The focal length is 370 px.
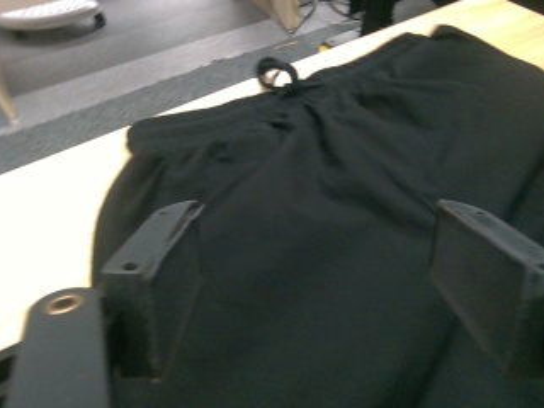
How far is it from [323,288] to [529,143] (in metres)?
0.237

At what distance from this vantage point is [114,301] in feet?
0.223

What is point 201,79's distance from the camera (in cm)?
137.7

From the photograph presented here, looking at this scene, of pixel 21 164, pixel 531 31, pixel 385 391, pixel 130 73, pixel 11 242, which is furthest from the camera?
pixel 130 73

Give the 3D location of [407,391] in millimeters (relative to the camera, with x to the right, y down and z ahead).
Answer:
(76, 106, 206)

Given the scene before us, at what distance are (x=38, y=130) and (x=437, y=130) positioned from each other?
4.207 ft

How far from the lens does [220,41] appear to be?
5.030 feet

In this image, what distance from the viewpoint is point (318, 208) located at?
274 millimetres

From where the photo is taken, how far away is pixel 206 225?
0.260 meters

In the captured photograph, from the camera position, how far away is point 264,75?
0.380 metres

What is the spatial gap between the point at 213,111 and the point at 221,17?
4.978 ft

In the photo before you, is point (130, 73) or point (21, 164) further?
point (130, 73)

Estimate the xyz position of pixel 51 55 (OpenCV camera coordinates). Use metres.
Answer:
(-0.874, -0.591, 1.469)

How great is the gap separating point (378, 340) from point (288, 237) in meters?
0.088

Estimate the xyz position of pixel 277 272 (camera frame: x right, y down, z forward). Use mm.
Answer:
(4, 46, 245)

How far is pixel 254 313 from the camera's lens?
0.756 ft

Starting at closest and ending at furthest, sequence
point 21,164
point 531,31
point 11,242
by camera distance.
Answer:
point 11,242 → point 531,31 → point 21,164

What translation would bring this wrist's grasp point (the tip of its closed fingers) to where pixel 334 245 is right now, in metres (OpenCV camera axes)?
(0.032, 0.022, 0.145)

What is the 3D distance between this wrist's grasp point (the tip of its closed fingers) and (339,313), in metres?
0.137

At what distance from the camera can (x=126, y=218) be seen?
26.7cm

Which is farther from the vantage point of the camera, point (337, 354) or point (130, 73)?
point (130, 73)

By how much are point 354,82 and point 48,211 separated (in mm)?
295

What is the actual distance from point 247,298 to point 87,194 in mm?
163

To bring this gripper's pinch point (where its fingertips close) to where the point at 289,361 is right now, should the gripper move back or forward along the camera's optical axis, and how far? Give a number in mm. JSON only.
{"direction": "forward", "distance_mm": 103}

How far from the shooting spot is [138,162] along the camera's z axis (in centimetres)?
29.3

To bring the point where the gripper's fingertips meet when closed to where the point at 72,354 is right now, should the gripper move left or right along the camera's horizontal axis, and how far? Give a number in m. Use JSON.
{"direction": "left", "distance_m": 0.040}

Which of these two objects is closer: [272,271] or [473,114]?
[272,271]
